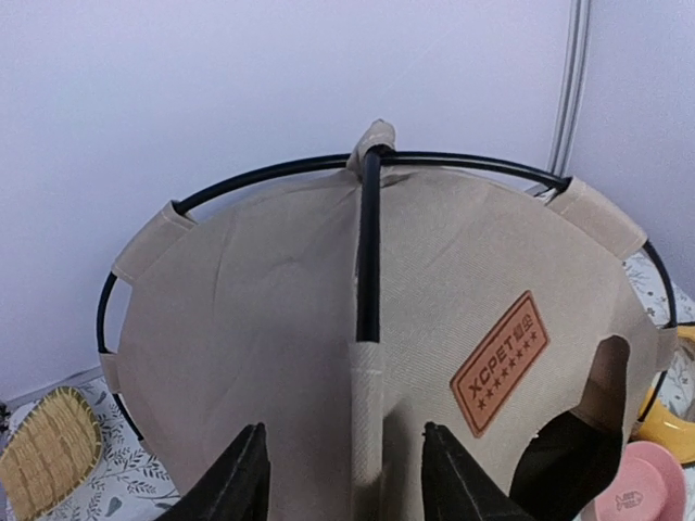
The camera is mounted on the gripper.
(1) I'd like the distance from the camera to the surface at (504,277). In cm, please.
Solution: 14.5
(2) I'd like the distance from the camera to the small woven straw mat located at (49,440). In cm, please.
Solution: 36.9
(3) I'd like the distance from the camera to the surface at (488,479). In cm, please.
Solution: 6.4
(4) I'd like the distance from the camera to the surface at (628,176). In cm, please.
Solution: 53.2
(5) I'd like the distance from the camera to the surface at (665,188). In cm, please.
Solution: 46.3
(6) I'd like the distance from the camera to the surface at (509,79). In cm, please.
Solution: 50.3
